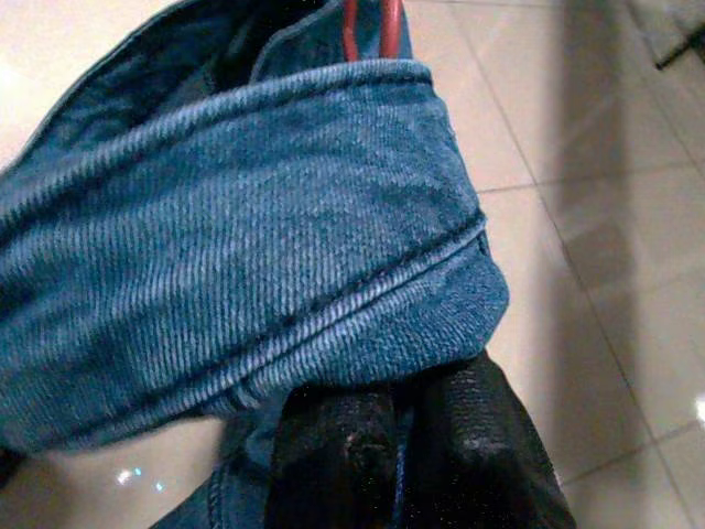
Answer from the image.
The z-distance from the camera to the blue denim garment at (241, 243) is 61 mm.
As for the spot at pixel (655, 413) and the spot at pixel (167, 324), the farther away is the spot at pixel (655, 413).
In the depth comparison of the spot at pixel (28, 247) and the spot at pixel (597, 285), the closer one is the spot at pixel (28, 247).
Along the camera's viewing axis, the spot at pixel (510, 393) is 72 mm out.
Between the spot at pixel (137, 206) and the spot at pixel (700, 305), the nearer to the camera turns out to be the spot at pixel (137, 206).
